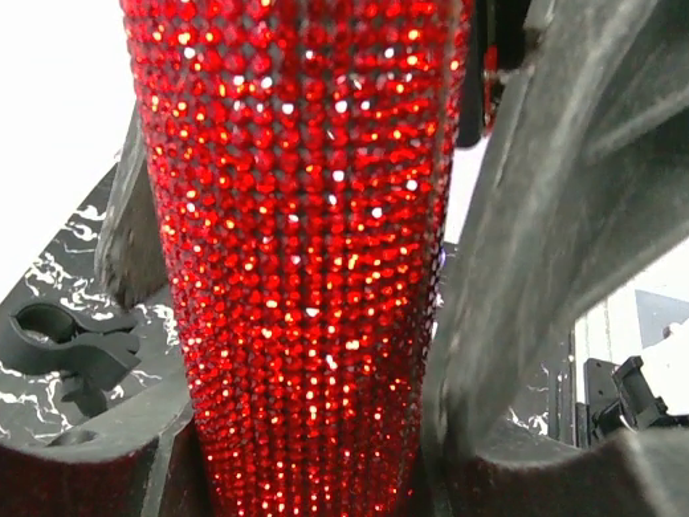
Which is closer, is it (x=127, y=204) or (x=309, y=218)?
(x=309, y=218)

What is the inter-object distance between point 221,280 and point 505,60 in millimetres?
90

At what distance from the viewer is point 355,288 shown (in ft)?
0.21

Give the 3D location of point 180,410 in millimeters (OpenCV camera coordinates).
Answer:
(-27, 25, 83)

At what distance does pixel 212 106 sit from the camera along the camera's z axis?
0.185 feet

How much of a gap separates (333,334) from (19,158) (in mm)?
713

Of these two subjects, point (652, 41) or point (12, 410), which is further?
point (12, 410)

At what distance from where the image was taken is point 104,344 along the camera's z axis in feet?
1.25

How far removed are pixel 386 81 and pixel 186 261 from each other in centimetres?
3.3

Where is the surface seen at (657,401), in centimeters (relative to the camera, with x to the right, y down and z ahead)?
(30.7, 14.0, 51.4)

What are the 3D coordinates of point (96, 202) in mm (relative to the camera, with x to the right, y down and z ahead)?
(-380, -86, 776)

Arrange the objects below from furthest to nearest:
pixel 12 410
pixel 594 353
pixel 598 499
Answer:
1. pixel 594 353
2. pixel 12 410
3. pixel 598 499

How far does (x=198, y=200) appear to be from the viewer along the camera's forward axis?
0.06m

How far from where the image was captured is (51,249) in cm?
70.8

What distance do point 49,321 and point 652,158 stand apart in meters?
0.40

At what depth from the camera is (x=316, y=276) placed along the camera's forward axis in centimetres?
6.3

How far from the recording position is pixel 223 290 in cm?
6.5

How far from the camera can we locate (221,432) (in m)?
0.08

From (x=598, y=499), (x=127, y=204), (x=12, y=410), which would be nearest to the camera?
(x=598, y=499)

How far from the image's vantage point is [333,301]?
65mm

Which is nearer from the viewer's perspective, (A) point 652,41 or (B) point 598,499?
(B) point 598,499

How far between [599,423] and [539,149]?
0.66m

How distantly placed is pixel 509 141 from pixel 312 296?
1.19 inches
